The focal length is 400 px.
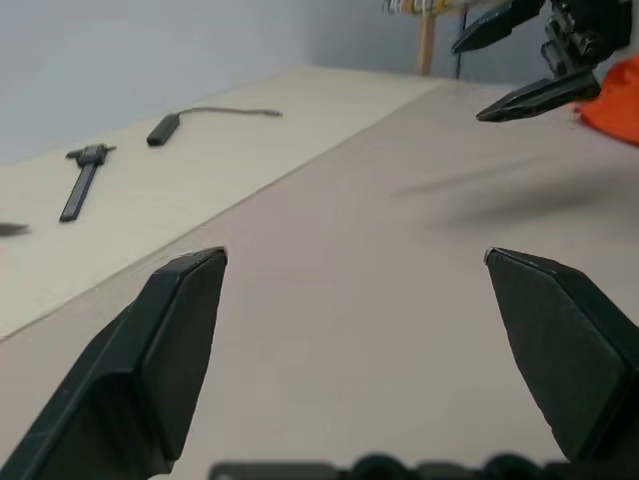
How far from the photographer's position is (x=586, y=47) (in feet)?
0.922

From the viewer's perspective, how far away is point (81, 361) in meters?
0.062

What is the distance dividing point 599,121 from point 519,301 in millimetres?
595

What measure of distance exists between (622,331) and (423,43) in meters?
0.888

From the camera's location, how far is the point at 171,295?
72 mm

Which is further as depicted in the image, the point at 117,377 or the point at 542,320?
the point at 542,320

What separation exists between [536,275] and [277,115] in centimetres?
63.7

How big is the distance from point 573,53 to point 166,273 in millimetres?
344

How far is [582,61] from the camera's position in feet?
0.947

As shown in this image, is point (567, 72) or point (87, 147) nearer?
point (567, 72)

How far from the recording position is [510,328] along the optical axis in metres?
0.093

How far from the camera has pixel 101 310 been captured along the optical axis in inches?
11.87

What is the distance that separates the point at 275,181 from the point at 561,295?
0.411 m

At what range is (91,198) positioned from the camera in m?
0.463

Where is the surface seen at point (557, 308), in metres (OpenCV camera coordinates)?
(0.046, 0.012, 0.075)

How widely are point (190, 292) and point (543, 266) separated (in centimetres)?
7.2

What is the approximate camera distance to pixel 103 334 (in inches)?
2.60

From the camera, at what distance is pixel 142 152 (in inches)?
22.48

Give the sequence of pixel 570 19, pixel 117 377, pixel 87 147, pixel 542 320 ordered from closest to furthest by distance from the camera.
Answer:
pixel 117 377
pixel 542 320
pixel 570 19
pixel 87 147

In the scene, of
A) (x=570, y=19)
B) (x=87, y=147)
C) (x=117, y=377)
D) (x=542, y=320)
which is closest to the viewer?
(x=117, y=377)

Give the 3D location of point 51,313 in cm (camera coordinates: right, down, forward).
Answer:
(-20.6, 5.3, 30.3)

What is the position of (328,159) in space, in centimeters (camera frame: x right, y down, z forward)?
(1.4, -10.9, 50.7)

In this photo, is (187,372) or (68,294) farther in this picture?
(68,294)
